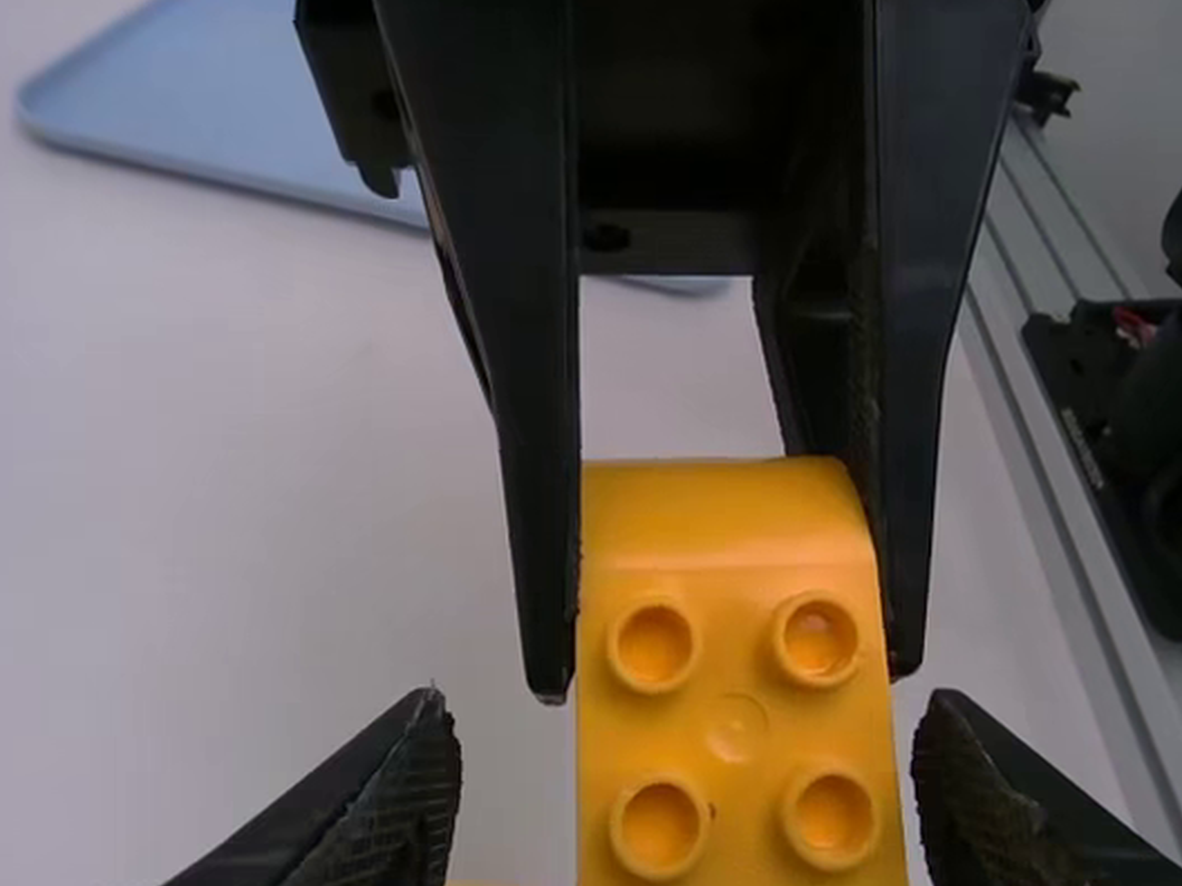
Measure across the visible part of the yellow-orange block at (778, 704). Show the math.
Actual size ≈ 3.0 cm
Edge pixels: (576, 704), (889, 704)
Apparent size = 889 − 576 = 313 px
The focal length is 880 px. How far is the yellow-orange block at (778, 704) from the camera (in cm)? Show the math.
Depth = focal length × actual size ÷ apparent size = 880 × 3.0 ÷ 313 = 8.4 cm
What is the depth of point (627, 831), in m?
0.08
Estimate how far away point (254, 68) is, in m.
0.53
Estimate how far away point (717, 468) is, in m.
0.10
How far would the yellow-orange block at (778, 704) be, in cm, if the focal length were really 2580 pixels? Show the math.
Depth = focal length × actual size ÷ apparent size = 2580 × 3.0 ÷ 313 = 24.7 cm
